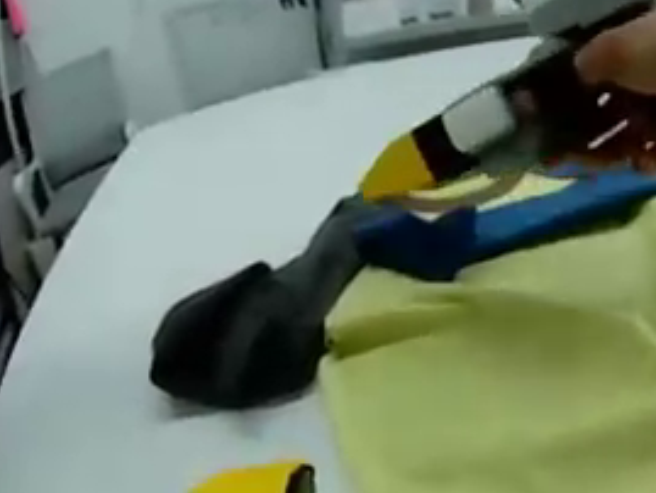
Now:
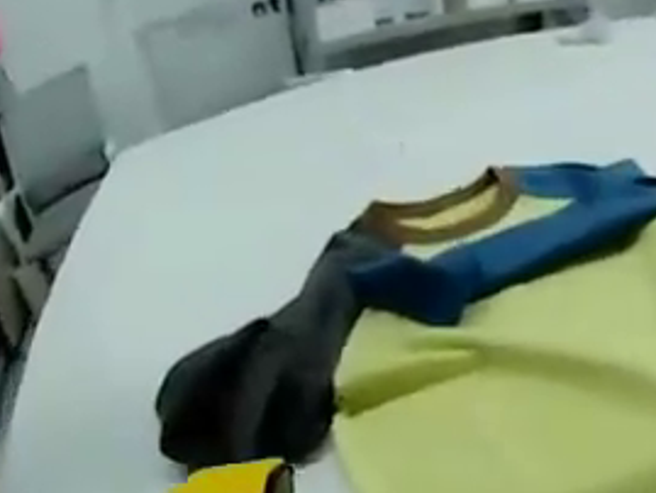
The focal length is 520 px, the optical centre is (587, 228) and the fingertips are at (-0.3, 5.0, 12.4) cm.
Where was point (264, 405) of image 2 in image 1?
[255, 344]
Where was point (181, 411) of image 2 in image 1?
[175, 346]
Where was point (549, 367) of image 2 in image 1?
[538, 323]
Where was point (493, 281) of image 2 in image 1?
[493, 246]
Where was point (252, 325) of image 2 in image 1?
[252, 267]
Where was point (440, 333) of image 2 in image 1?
[435, 287]
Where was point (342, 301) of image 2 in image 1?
[343, 258]
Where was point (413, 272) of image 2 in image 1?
[415, 232]
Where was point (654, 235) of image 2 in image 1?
[654, 212]
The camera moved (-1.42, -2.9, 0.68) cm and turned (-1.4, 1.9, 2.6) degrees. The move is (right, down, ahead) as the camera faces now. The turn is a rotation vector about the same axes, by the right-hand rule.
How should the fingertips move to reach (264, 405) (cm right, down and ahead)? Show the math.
Same point in image 1: (255, 344)
Lens distortion: too large to triangulate
Estimated depth ≈ 21.8 cm
Right of the camera ≈ -16.6 cm
Down from the camera ≈ 9.1 cm
From the fingertips = (right, down, depth) - fingertips = (-16.6, 9.1, 21.8) - (-0.3, 5.0, 12.4) = (-16.3, 4.1, 9.4) cm
Is that point where the fingertips would close? no
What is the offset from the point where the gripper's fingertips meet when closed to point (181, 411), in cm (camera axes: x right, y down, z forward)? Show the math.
Same point in image 1: (175, 346)
Lens distortion: too large to triangulate
Estimated depth ≈ 20.1 cm
Right of the camera ≈ -21.7 cm
Down from the camera ≈ 9.7 cm
From the fingertips = (right, down, depth) - fingertips = (-21.7, 9.7, 20.1) - (-0.3, 5.0, 12.4) = (-21.4, 4.7, 7.7) cm
Is that point where the fingertips would close? no
